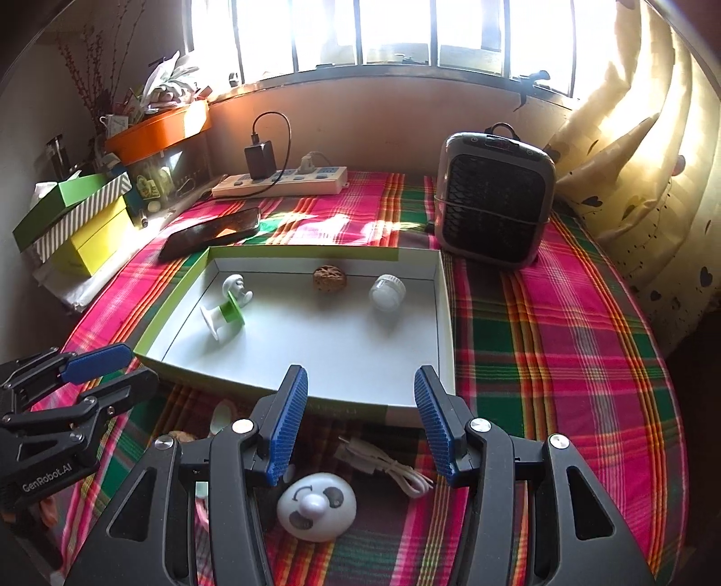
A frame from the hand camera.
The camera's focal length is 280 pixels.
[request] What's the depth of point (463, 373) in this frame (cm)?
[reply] Approximately 18.9 centimetres.
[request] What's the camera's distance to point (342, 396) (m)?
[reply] Depth: 0.182 metres.
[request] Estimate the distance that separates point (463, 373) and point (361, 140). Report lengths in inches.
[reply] Somewhere around 19.0 inches.
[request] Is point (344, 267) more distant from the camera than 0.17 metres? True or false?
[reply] true
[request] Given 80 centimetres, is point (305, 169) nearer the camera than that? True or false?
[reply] true
